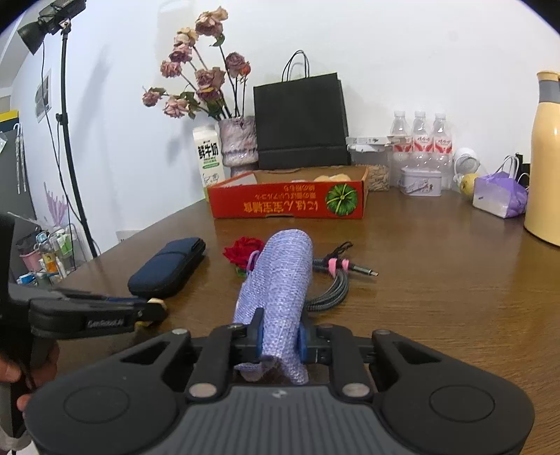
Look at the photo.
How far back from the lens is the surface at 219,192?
About 53.2 cm from the camera.
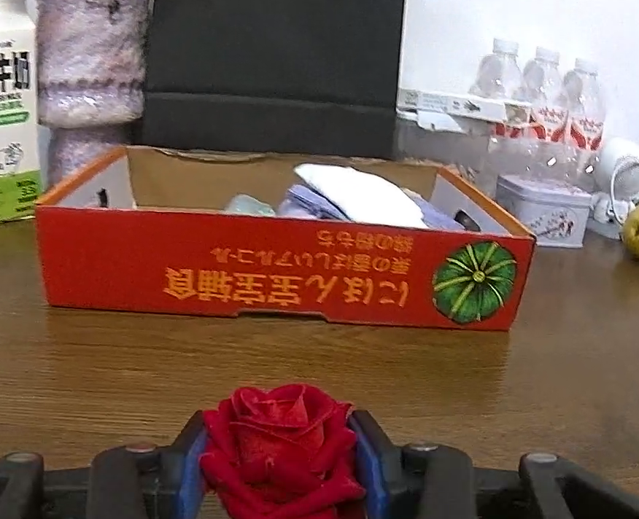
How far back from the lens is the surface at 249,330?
About 33.6 cm from the camera.
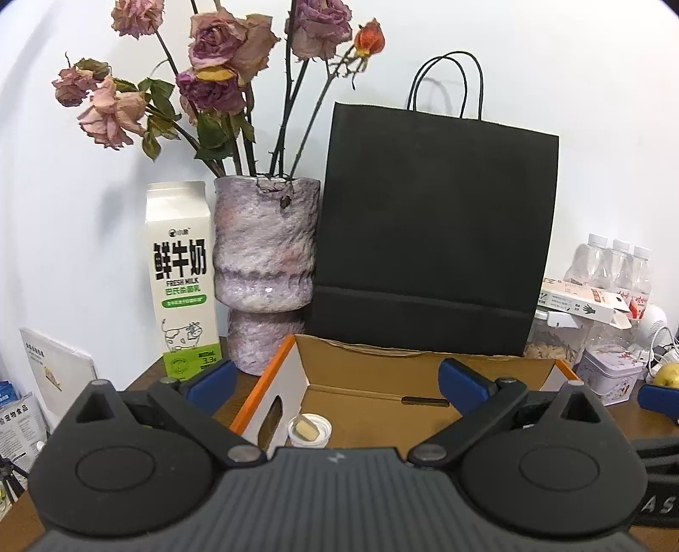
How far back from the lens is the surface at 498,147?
About 27.6 cm from the camera.
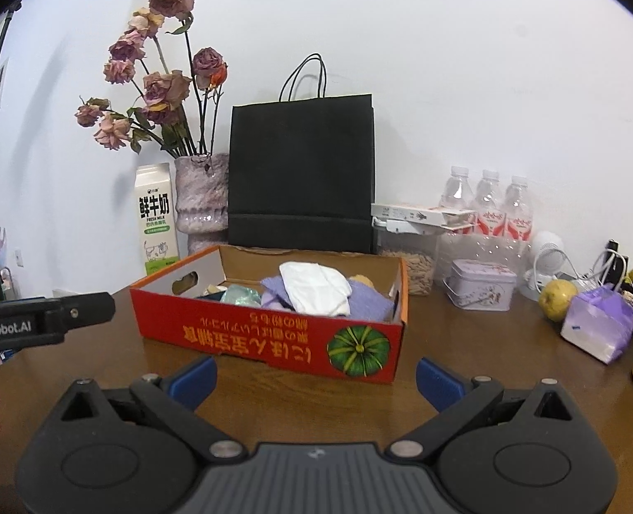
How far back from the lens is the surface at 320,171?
About 47.9 cm from the camera.
